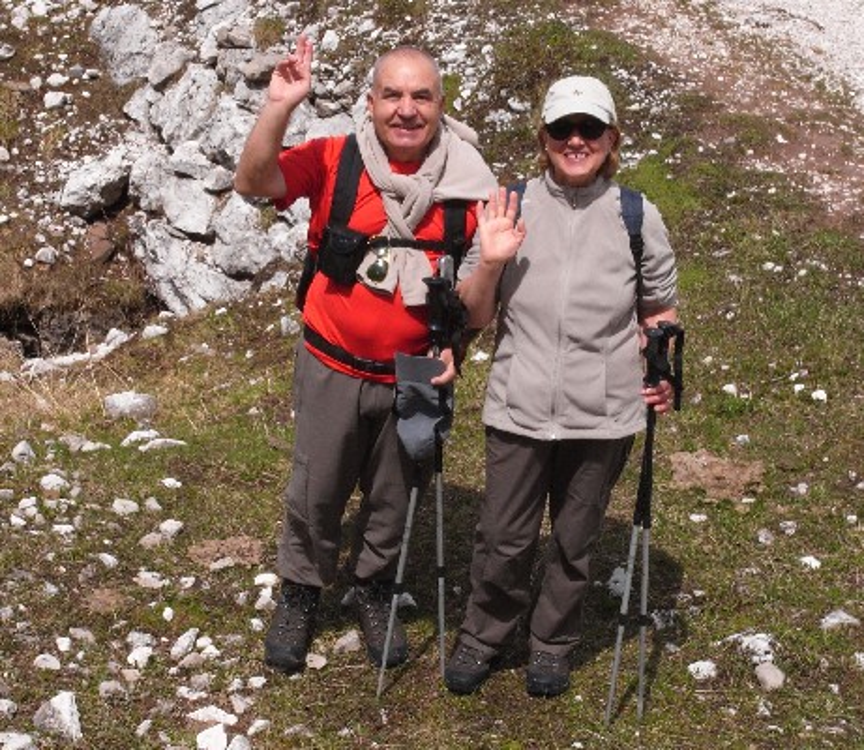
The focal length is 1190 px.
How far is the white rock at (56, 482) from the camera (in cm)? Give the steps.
Opposite edges: (39, 483), (69, 483)
Physical size: about 23.4 cm
Apparent size = 69 - 39 = 30 px
Distance from the camera = focal length * physical size / apparent size = 1190 * 23.4 / 30 = 928.2 cm
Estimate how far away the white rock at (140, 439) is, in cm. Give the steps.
Opposite edges: (121, 441), (160, 434)
Physical size: about 35.6 cm
Apparent size = sqrt((160 - 121)^2 + (441 - 434)^2) = 40 px
Distance from the camera = focal length * physical size / apparent size = 1190 * 35.6 / 40 = 1059.1 cm
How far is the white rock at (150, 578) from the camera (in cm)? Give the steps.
Opposite edges: (134, 577), (167, 583)
Physical size: about 24.0 cm
Apparent size = sqrt((167 - 134)^2 + (583 - 577)^2) = 34 px
Distance from the camera = focal length * physical size / apparent size = 1190 * 24.0 / 34 = 840.0 cm
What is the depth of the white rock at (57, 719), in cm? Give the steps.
Opposite edges: (68, 691), (69, 739)
Physical size: about 27.6 cm
Apparent size = sqrt((69 - 68)^2 + (739 - 691)^2) = 48 px
Distance from the camera = focal length * physical size / apparent size = 1190 * 27.6 / 48 = 684.2 cm
